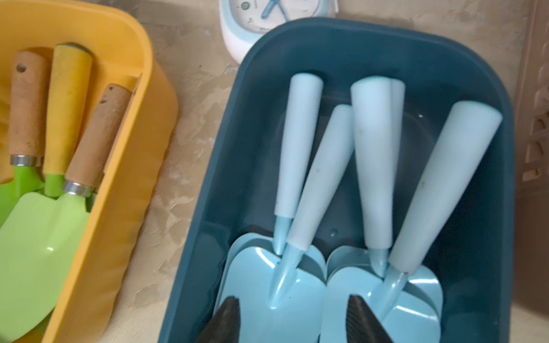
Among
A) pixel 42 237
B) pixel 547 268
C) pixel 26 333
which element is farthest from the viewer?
pixel 42 237

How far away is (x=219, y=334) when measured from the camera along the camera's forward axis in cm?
7.7

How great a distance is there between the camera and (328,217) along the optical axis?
20.3cm

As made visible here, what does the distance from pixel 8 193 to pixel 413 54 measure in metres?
0.327

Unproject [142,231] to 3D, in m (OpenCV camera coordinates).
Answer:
(-0.105, 0.045, 0.221)

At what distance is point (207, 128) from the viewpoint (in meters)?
0.236

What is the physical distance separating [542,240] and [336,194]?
125mm

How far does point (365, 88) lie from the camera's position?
159 mm

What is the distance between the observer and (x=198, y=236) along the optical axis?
0.150 metres

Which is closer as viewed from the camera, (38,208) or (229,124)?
(229,124)

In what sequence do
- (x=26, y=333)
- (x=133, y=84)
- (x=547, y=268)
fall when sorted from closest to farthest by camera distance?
(x=547, y=268), (x=26, y=333), (x=133, y=84)

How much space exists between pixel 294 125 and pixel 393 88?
0.233 feet

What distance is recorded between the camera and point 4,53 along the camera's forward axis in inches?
8.92

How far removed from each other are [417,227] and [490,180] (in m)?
0.047

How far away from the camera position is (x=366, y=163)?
0.165m

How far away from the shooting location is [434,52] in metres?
0.162

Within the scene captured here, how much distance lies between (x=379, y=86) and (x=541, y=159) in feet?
0.402

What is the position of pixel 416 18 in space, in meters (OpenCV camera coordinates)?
(0.134, -0.134, 0.237)

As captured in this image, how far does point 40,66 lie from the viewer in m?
0.228

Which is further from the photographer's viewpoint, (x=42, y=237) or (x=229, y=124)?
(x=42, y=237)

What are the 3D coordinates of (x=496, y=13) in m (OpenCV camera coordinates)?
(0.206, -0.137, 0.228)

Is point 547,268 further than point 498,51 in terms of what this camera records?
No

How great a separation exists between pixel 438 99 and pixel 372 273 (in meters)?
0.127
